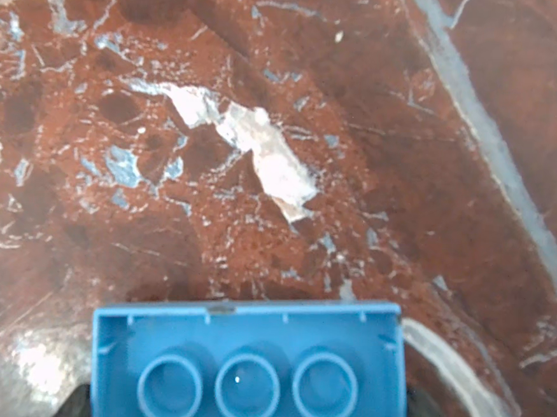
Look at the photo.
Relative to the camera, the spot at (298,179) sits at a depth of 110 millimeters.
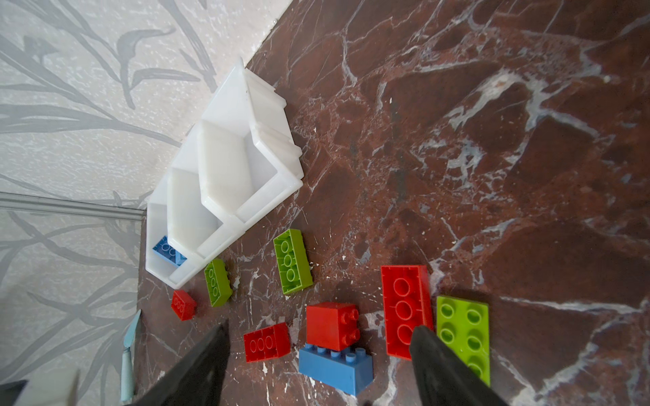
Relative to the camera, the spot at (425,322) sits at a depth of 167 millimeters.
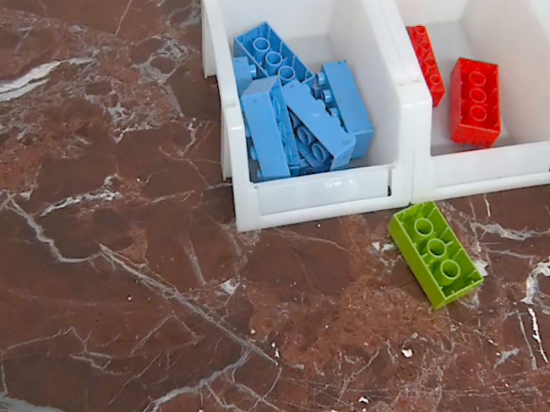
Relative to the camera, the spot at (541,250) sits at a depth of 416 millimeters.
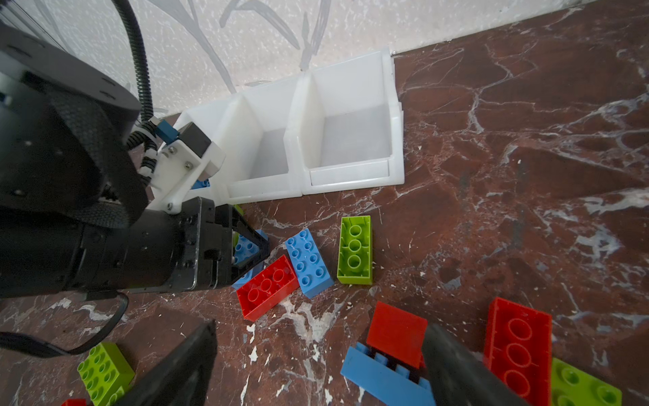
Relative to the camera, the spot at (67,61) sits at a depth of 118 millimeters.
